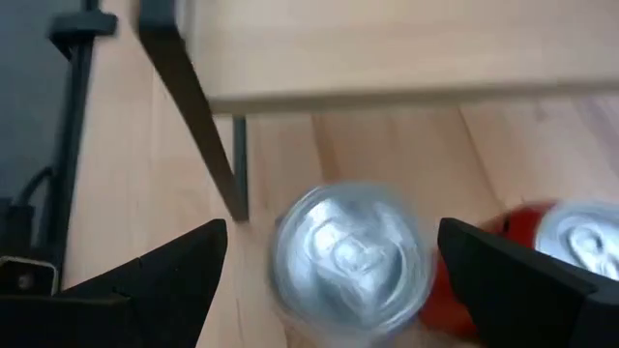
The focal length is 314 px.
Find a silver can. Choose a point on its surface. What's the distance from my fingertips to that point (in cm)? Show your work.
Where the fingertips would meet: at (336, 227), depth ≈ 10.9 cm
Silver can: at (350, 253), depth ≈ 11.1 cm
Forward = object depth - fingertip depth = 11.1 - 10.9 = 0.2 cm
Right of the fingertips ≈ 0.5 cm
Down from the fingertips ≈ 1.0 cm
Total distance = √(forward² + right² + down²) = √(0.2² + 0.5² + 1.0²) = 1.1 cm
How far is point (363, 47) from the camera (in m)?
0.12
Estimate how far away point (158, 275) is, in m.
0.07
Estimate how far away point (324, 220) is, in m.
0.12
